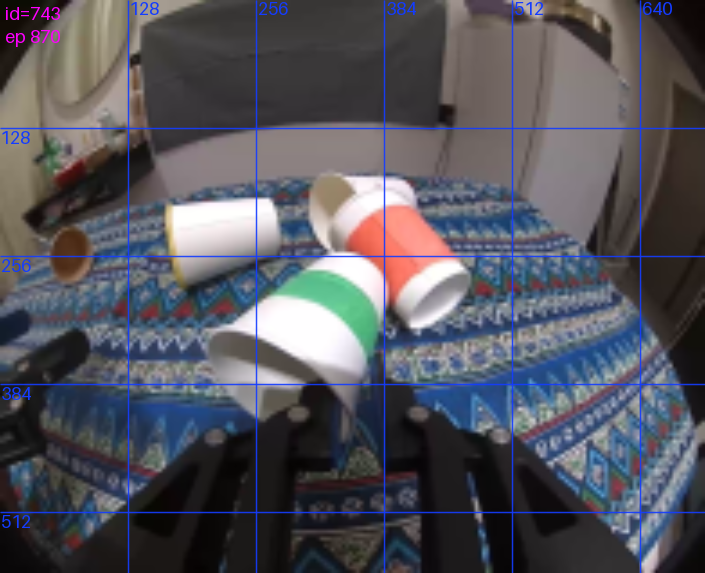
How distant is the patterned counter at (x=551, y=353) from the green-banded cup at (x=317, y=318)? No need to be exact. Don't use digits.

Nineteen centimetres.

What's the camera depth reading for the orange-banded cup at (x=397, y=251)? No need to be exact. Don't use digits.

Sixteen centimetres.

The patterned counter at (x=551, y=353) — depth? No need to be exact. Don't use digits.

Seventeen centimetres.

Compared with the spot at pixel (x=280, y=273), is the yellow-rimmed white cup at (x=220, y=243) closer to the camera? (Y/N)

Y.

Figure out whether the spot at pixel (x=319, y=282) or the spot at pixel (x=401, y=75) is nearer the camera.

The spot at pixel (x=319, y=282).

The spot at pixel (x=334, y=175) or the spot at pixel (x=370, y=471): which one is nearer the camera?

The spot at pixel (x=370, y=471).

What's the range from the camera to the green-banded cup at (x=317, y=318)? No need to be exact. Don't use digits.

Ten centimetres.

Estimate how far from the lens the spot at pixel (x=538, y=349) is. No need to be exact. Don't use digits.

Seventeen centimetres.

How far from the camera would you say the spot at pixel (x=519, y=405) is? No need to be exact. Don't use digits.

Fourteen centimetres.

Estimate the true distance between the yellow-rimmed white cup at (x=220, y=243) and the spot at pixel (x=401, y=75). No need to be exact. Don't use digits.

Ninety-nine centimetres.

